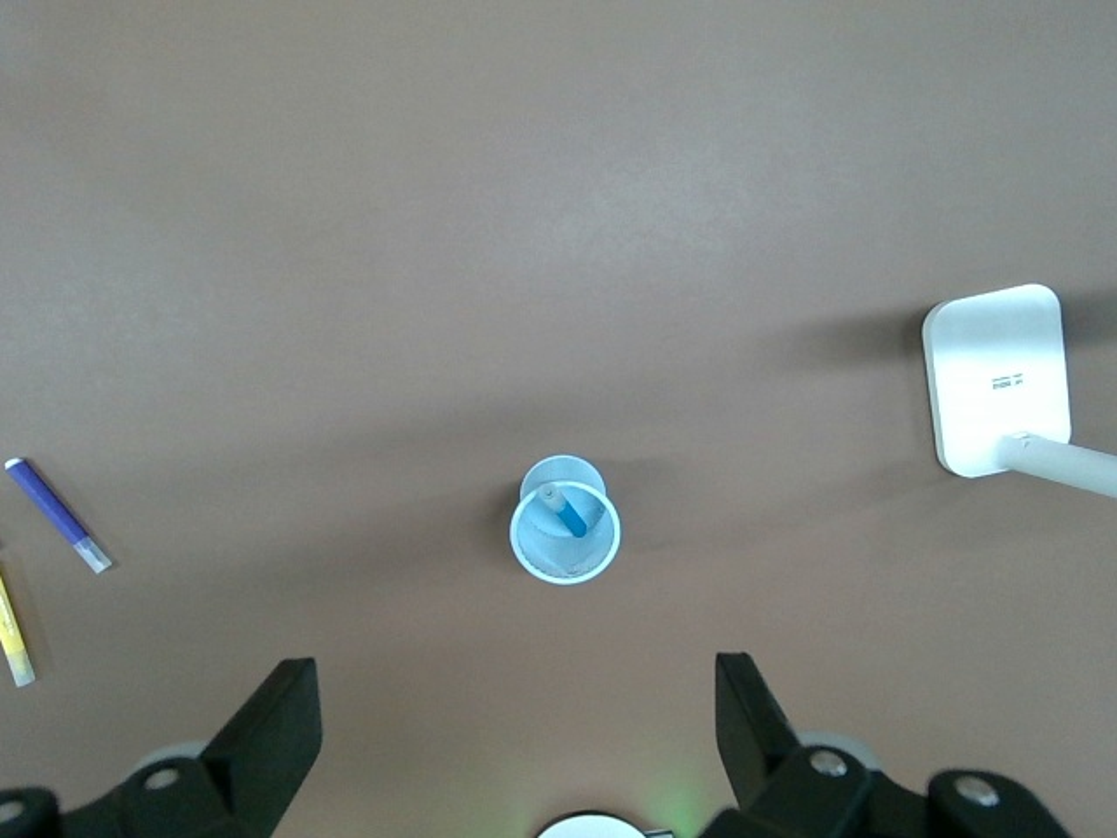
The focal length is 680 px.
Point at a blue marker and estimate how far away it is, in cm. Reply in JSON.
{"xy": [53, 507], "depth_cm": 63.9}
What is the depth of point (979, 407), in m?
0.613
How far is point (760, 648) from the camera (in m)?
0.675
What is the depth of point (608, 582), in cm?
66.3
